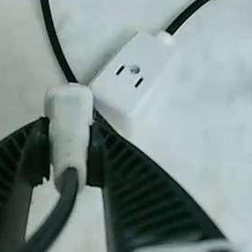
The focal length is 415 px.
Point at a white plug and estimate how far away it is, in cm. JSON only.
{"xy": [67, 115], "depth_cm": 13.0}
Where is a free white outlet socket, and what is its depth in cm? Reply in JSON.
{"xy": [137, 75], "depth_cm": 23.0}
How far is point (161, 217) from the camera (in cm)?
9.1
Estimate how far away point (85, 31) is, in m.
0.267
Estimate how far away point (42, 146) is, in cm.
12.4
